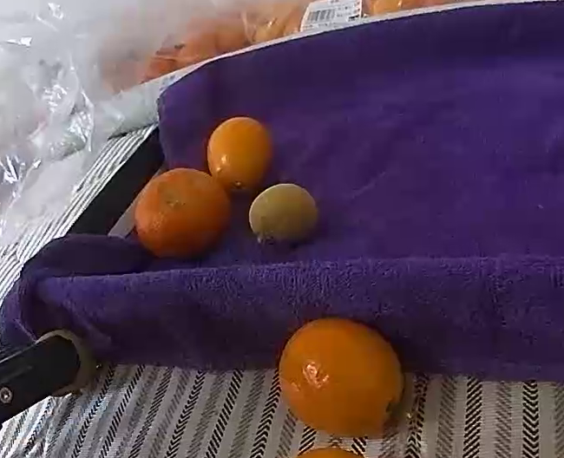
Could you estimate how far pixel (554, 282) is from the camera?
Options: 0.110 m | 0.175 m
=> 0.110 m
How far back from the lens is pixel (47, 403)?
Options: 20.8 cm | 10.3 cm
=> 20.8 cm
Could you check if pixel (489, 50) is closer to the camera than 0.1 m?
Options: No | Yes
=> No
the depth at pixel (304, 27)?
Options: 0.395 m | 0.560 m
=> 0.395 m
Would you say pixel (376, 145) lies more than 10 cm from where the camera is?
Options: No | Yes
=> Yes
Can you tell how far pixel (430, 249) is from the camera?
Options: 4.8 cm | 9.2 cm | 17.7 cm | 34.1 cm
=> 17.7 cm
